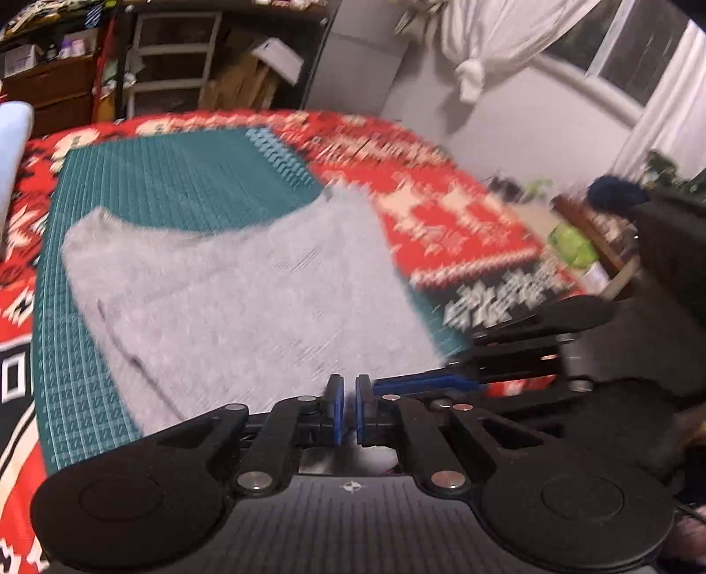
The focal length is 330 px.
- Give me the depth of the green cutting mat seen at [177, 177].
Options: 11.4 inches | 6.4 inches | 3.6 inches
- 11.4 inches
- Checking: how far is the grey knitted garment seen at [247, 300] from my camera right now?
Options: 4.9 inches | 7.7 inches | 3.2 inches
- 7.7 inches
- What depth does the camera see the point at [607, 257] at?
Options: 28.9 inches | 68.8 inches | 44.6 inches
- 28.9 inches
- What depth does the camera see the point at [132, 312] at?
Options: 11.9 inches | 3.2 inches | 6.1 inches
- 6.1 inches
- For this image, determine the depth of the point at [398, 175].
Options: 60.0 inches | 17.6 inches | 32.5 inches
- 17.6 inches
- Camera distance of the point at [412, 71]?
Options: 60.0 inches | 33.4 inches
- 60.0 inches
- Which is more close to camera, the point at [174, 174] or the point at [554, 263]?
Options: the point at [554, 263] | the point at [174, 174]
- the point at [174, 174]
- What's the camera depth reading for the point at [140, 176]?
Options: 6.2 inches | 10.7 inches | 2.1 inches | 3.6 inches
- 10.7 inches
